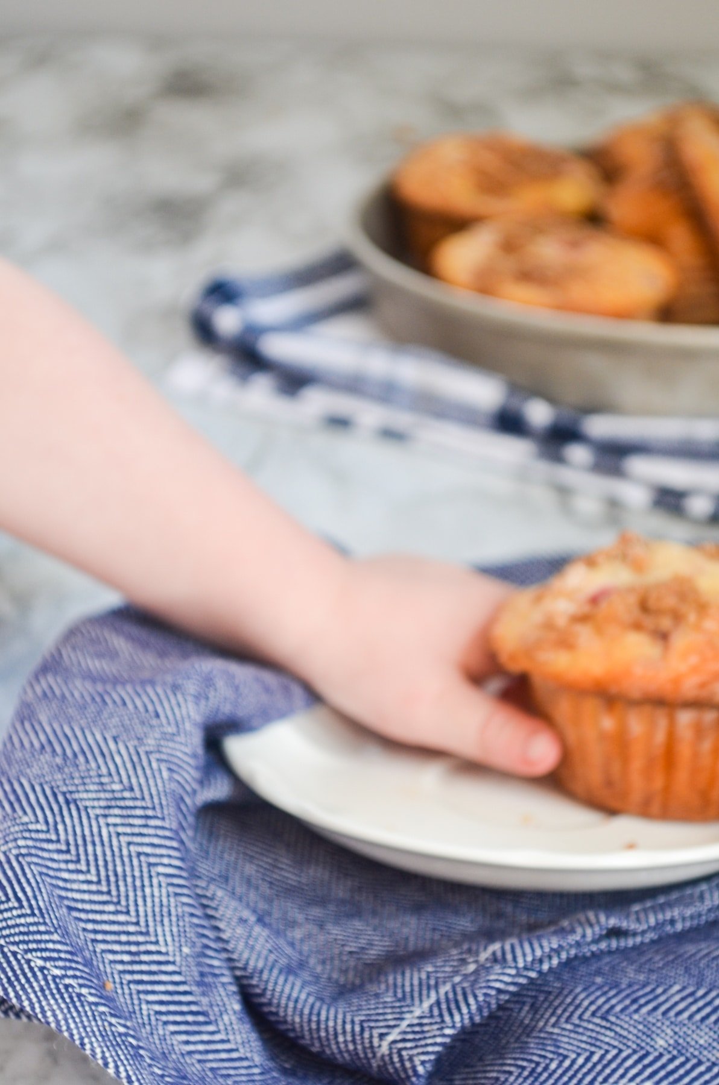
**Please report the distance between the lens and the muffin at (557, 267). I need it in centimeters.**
~55.6 centimeters

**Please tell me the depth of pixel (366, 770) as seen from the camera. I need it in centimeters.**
~39.0 centimeters

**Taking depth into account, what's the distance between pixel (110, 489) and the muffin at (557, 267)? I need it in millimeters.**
~203 millimeters

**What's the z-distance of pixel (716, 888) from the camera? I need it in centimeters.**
~35.7 centimeters

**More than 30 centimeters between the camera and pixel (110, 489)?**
Yes

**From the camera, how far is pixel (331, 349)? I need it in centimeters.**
~59.1 centimeters

